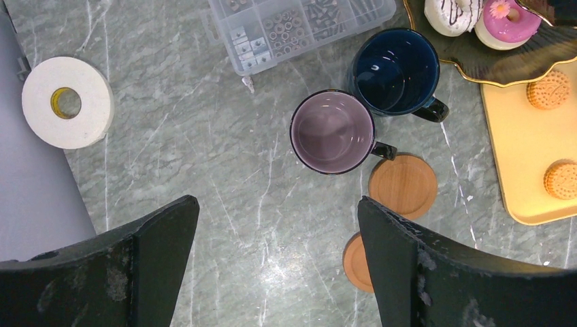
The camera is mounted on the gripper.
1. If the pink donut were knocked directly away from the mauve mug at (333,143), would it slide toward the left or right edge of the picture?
right
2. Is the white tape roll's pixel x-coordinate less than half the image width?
yes
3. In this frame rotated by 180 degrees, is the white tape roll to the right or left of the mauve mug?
right
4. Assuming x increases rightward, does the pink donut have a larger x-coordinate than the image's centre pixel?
yes
